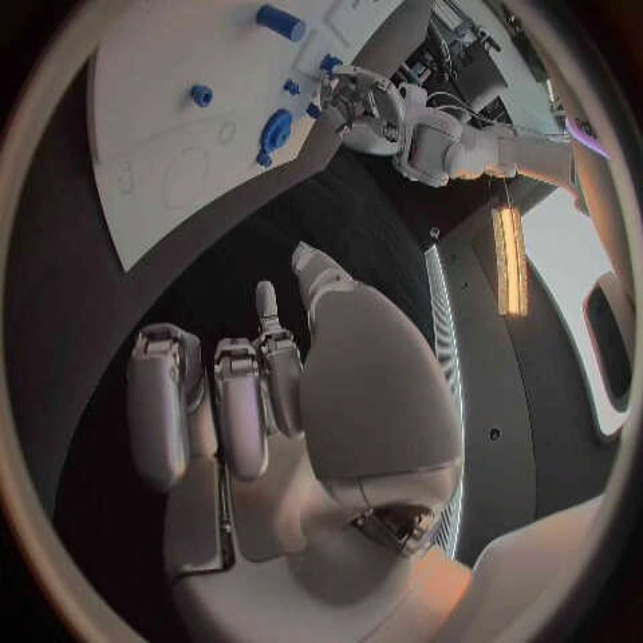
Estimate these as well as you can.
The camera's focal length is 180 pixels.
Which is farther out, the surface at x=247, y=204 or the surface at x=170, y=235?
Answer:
the surface at x=247, y=204
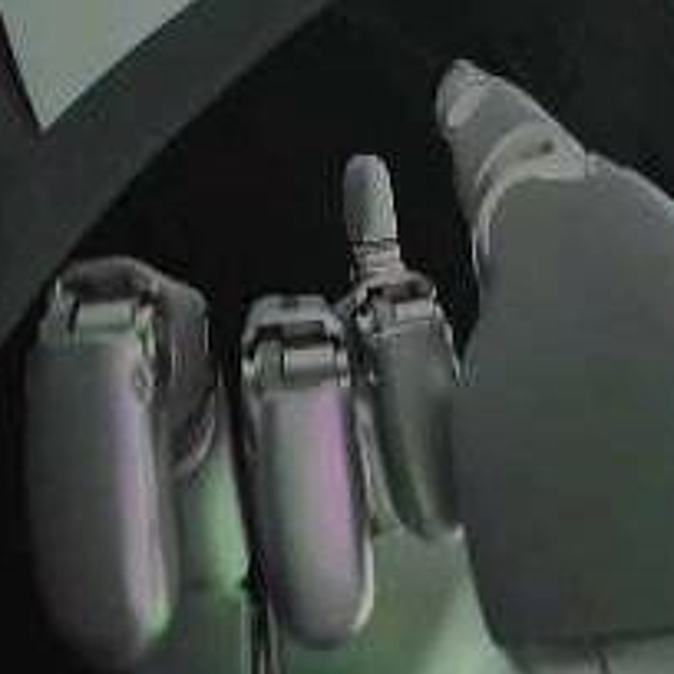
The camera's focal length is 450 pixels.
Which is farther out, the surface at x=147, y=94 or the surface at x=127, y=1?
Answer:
the surface at x=147, y=94
